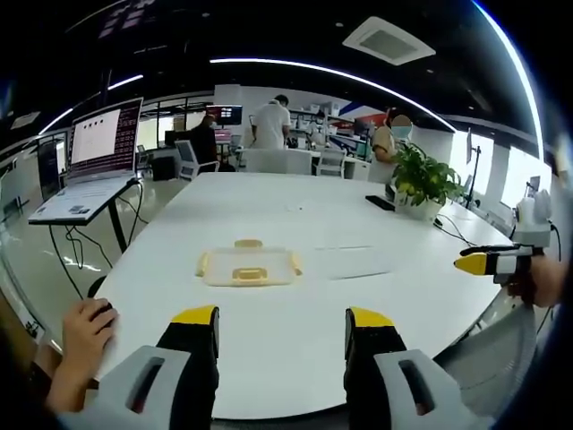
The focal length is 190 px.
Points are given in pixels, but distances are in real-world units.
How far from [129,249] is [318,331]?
458mm

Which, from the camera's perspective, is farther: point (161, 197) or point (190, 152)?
point (161, 197)

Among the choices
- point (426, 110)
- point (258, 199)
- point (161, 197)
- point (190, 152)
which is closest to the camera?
point (258, 199)

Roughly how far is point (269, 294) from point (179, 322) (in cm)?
24.5

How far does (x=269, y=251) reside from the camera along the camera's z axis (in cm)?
42.4

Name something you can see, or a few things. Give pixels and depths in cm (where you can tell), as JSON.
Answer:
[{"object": "potted plant", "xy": [421, 178], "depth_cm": 64.3}, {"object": "dark phone", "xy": [380, 202], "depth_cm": 83.2}, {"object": "laptop", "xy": [95, 156]}, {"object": "white table", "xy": [295, 350], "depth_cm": 21.4}, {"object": "clear plastic food container", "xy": [248, 266]}]

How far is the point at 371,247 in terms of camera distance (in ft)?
1.55

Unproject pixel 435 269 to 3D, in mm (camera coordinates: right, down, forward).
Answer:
(422, 131, 386)

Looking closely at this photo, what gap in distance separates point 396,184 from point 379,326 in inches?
36.51

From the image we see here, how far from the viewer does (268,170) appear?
1228 millimetres

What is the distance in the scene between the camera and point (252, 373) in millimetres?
177

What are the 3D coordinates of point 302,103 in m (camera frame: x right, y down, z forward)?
(0.585, -3.640, 4.998)

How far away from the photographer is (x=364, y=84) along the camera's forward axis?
4023mm

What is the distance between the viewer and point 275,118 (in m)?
2.37

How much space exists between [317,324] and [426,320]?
22.0cm

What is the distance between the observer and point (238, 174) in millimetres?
1112

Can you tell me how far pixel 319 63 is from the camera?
2963 millimetres
